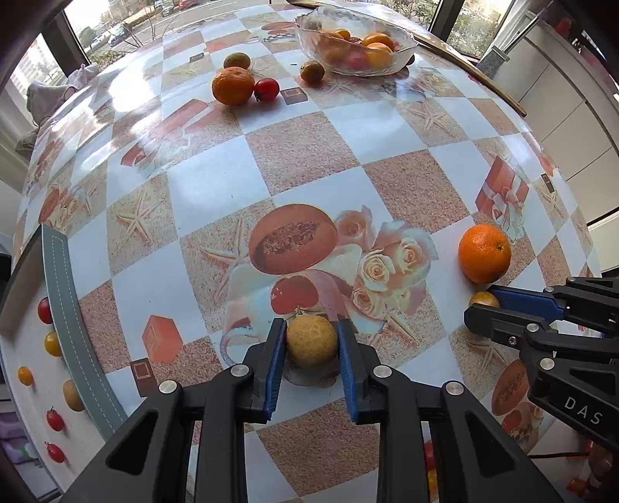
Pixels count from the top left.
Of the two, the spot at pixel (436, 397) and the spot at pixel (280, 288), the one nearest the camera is the spot at pixel (436, 397).
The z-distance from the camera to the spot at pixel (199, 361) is 12.1 cm.
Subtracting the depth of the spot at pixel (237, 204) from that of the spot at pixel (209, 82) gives 3.2 cm.
